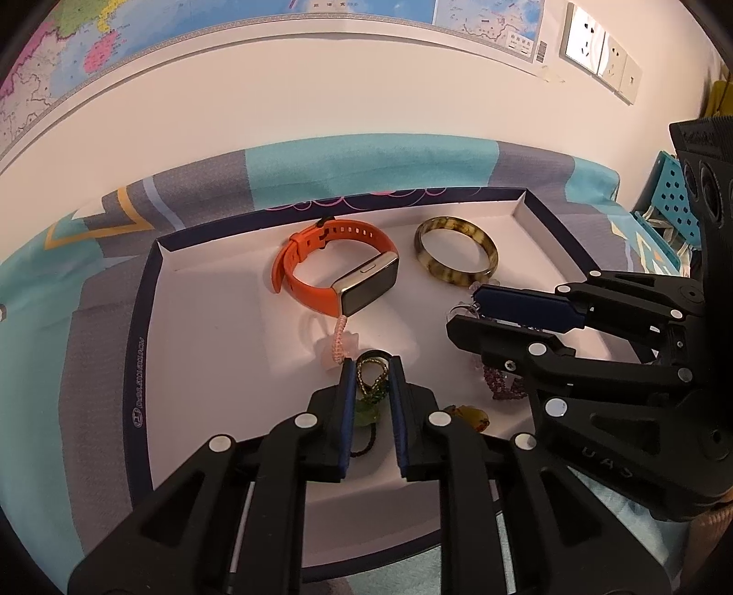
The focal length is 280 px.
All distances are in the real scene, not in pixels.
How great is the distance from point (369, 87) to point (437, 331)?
0.662 feet

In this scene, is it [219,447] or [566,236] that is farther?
[566,236]

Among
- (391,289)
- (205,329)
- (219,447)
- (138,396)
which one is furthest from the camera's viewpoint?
(391,289)

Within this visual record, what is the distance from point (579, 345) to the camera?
0.505 ft

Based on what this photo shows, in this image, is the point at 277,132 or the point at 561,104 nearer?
the point at 277,132

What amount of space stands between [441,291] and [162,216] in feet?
0.76

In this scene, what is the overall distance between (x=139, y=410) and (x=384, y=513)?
0.388ft

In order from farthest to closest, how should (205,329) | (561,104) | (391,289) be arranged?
(561,104), (391,289), (205,329)

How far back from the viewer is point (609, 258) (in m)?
0.22

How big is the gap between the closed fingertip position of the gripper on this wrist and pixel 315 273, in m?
0.07

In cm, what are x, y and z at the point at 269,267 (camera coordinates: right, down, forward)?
(-6.2, -1.7, 16.8)

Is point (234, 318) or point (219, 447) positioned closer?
point (219, 447)

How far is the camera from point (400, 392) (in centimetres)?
9.4

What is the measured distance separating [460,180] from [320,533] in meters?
0.31

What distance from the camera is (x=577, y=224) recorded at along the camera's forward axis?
244 millimetres

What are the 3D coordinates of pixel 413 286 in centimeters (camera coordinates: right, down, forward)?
(2.7, -0.5, 17.0)

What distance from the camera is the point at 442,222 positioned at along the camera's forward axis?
203mm

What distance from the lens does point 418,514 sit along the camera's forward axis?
95 mm

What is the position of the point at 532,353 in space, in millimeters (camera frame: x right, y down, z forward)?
(59, 21, 88)

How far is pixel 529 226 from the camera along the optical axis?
0.22 meters

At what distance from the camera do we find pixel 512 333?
0.339ft

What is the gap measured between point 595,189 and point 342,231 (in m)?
0.47

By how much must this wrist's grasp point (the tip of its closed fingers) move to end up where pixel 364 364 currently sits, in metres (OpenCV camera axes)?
(-0.002, -0.001, 0.004)

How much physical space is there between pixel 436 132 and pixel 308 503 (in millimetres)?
303

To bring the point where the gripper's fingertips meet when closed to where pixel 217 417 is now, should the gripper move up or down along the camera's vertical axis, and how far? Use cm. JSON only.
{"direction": "down", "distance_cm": 2.4}

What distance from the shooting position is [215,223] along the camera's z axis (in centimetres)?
15.4

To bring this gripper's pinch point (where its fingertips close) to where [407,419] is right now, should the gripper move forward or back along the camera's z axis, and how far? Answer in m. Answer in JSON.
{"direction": "back", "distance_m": 0.050}
